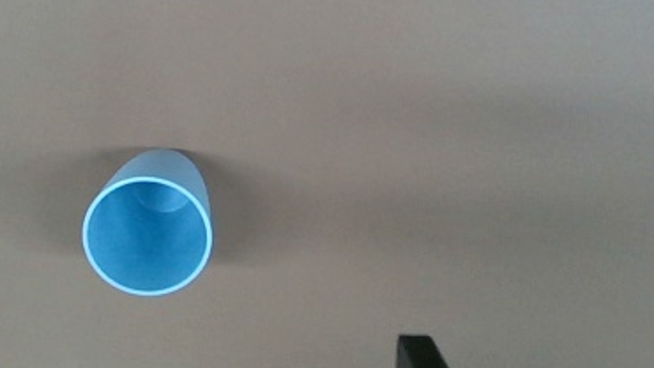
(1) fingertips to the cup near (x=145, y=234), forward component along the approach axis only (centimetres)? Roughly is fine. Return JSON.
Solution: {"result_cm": 32}
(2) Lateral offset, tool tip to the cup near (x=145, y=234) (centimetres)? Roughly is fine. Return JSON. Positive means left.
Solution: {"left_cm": 6}
